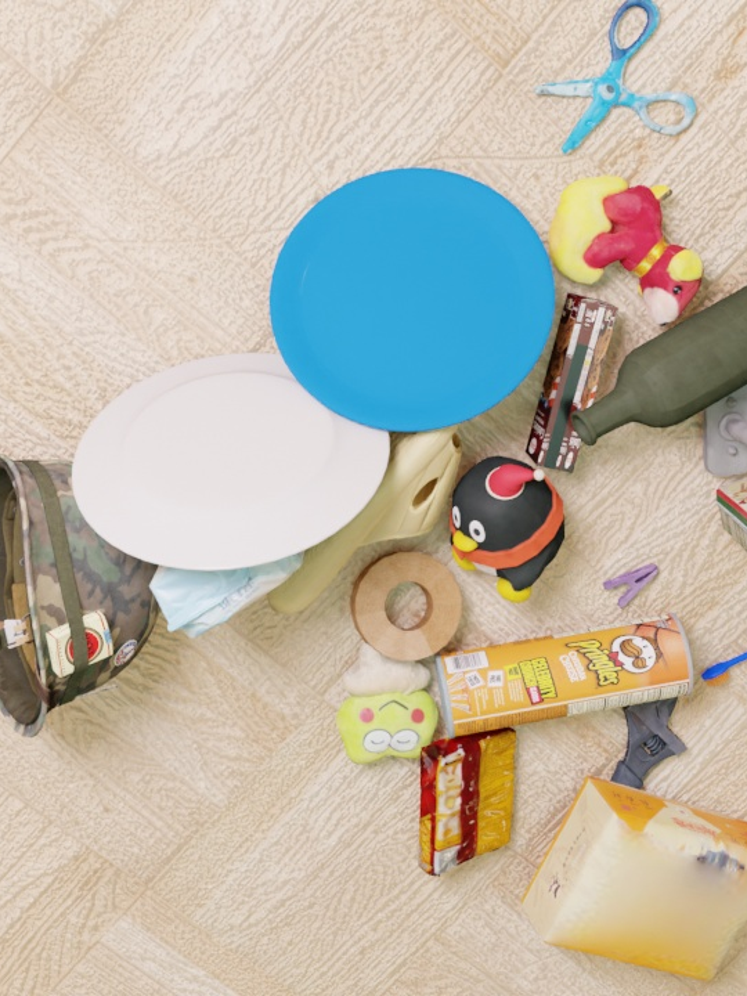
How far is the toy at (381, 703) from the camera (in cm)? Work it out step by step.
Opposite edges: (365, 643), (365, 764)
Real size across the line of sight ≈ 10.8 cm
Apparent size = 764 - 643 = 121 px
Focal length ≈ 1270 px
Depth = focal length * real size / apparent size = 1270 * 10.8 / 121 = 113.4 cm
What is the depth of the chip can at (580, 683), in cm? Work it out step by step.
Opposite edges: (437, 697), (691, 652)
Real size across the line of sight ≈ 22.8 cm
Apparent size = sqrt((691 - 437)^2 + (697 - 652)^2) = 258 px
Depth = focal length * real size / apparent size = 1270 * 22.8 / 258 = 112.2 cm
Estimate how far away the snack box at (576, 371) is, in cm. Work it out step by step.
Opposite edges: (594, 298), (549, 468)
Real size across the line of sight ≈ 14.7 cm
Apparent size = sqrt((594 - 549)^2 + (468 - 298)^2) = 176 px
Depth = focal length * real size / apparent size = 1270 * 14.7 / 176 = 106.1 cm
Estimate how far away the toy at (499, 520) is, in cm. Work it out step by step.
Opposite edges: (506, 456), (506, 599)
Real size across the line of sight ≈ 11.9 cm
Apparent size = 599 - 456 = 143 px
Depth = focal length * real size / apparent size = 1270 * 11.9 / 143 = 105.7 cm
